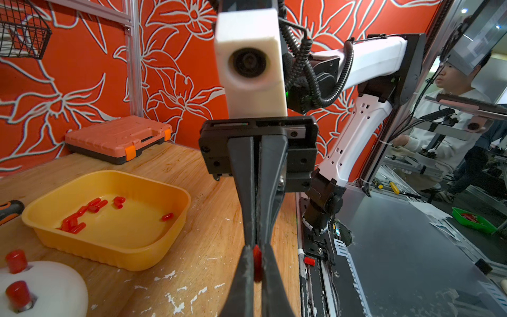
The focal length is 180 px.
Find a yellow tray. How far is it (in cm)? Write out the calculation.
Pixel: (125, 238)
Edges: (91, 259), (116, 171)
Size in pixels = √((116 - 91)² + (259 - 171)²) = 91 px
Actual size ≈ 18.7 cm
Distance from the camera = focal length × actual size / size in pixels = 180 × 18.7 / 91 = 37.0 cm
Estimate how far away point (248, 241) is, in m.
0.109
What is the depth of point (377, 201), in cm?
67.8
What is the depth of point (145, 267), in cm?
30.4
